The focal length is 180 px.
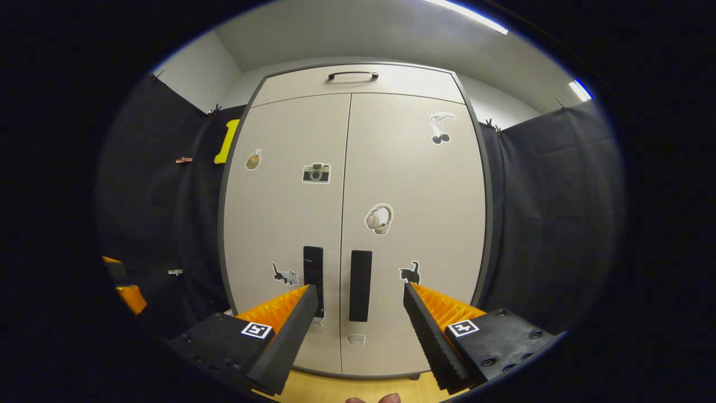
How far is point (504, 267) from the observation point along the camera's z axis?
664 mm

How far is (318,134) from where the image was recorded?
0.295 meters

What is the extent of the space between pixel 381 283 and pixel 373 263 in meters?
0.041

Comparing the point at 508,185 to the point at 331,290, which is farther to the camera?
the point at 508,185

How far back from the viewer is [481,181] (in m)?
0.260

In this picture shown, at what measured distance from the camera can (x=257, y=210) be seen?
28.7 centimetres

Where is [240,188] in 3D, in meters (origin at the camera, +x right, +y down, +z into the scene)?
(-0.233, -0.038, 0.295)

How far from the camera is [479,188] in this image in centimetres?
26.0

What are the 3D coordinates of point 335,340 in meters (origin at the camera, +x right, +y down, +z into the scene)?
(-0.047, 0.301, 0.256)

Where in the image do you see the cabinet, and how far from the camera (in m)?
[358, 224], 0.274 m

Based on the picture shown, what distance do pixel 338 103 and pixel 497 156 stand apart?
96.6cm

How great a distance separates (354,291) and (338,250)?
77 millimetres

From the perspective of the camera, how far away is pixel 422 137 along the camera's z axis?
0.919ft

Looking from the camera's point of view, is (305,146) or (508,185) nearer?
(305,146)

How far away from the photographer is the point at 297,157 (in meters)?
0.293

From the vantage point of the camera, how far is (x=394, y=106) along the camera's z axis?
293 millimetres

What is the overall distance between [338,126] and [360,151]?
0.073m
